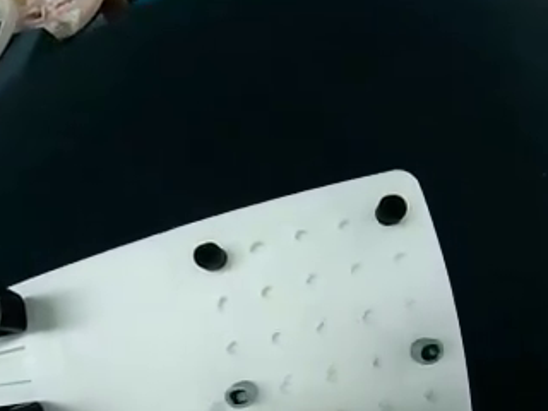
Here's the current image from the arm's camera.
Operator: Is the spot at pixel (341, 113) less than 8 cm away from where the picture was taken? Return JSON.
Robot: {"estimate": false}
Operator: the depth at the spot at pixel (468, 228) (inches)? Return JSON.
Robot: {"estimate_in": 6}
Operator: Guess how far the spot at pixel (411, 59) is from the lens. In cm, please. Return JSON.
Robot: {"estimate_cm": 19}
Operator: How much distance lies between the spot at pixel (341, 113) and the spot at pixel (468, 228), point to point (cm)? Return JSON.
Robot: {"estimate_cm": 8}
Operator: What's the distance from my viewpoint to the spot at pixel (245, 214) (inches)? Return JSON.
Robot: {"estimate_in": 6}
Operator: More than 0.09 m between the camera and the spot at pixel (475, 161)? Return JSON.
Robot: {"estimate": true}
